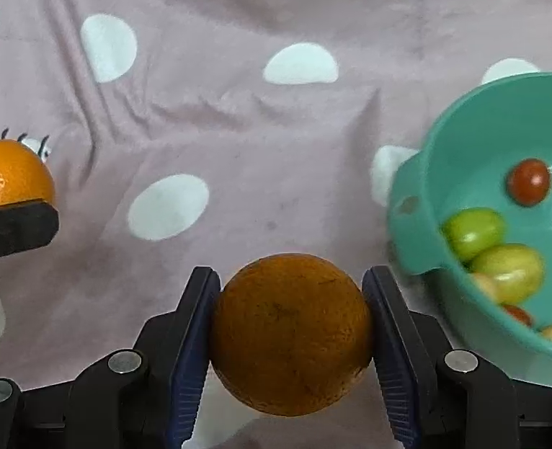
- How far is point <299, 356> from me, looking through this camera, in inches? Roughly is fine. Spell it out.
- Four inches.
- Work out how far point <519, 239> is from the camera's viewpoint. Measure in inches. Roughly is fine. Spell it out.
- Ten inches.
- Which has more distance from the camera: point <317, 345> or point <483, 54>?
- Point <483, 54>.
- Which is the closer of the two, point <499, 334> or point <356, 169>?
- Point <499, 334>.
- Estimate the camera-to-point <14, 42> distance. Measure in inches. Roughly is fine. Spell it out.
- Fifteen inches.
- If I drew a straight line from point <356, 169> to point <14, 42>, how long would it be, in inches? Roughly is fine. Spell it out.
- Fourteen inches.
